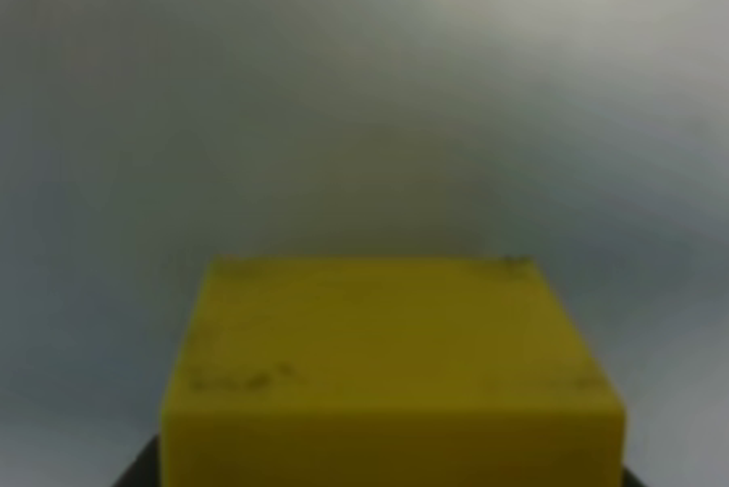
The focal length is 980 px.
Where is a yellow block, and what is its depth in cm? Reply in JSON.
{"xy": [391, 439], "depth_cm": 8.2}
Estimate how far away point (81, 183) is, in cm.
11.9
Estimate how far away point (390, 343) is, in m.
0.093
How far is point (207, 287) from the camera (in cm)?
10.6
